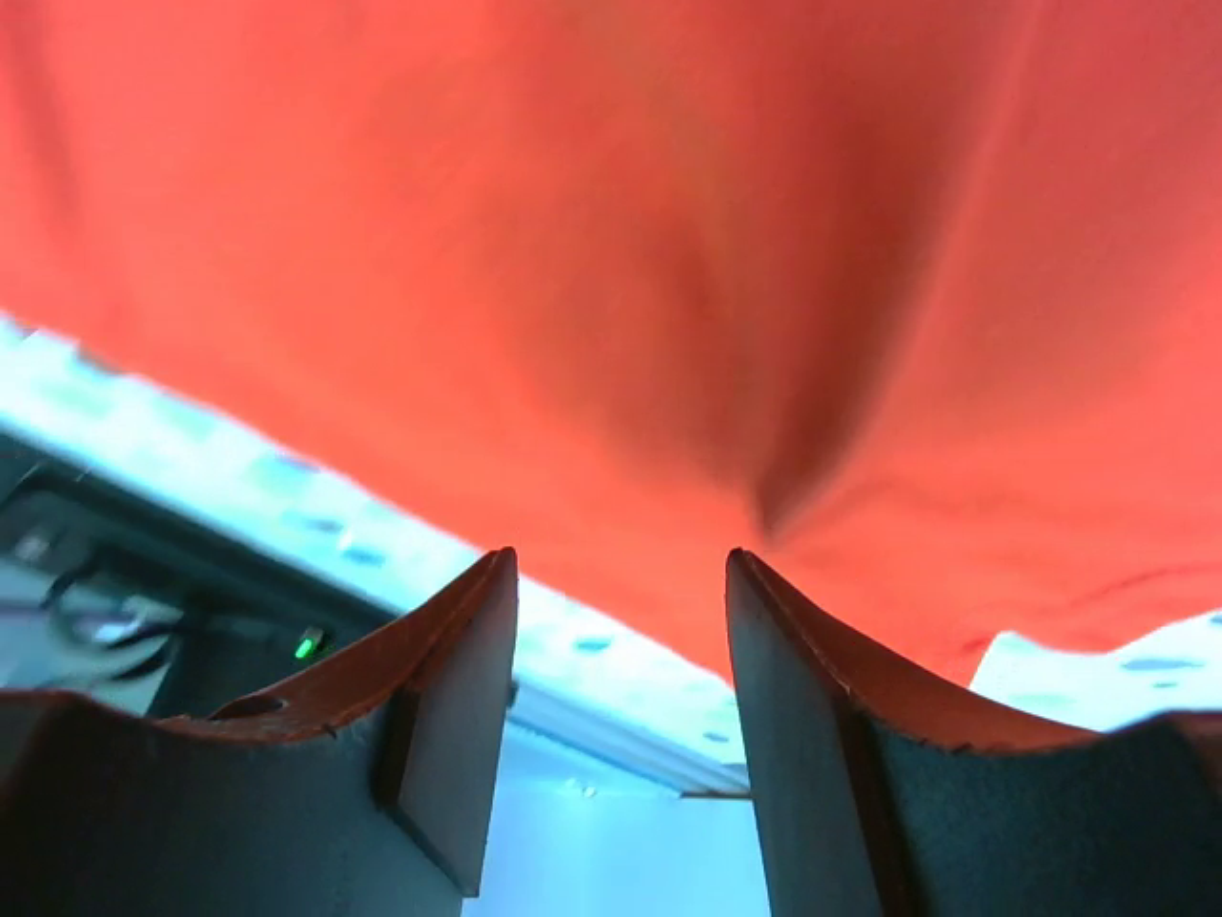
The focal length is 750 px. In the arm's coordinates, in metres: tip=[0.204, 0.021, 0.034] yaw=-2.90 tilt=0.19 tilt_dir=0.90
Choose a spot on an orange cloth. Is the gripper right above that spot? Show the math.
Orange cloth: at (642, 287)
Where the gripper would land: (638, 450)
Offset right in the image ≈ 0.000 m
Offset up in the image ≈ 0.049 m
Image right, in the arm's axes = (cos(yaw), sin(yaw)) = (cos(-2.90), sin(-2.90)) = (-0.971, -0.239)
Image up, in the arm's axes = (-sin(yaw), cos(yaw)) = (0.239, -0.971)
Move = offset right · image right + offset up · image up = 0.000 · (-0.971, -0.239) + 0.049 · (0.239, -0.971) = (0.012, -0.048) m
Goal = tip + move = (0.204, 0.021) + (0.012, -0.048) = (0.216, -0.027) m
Length of the move = √(0.012² + (-0.048)²) = 0.049 m
Lined up (within 0.02 m)? 0.049 ≥ 0.02, so no
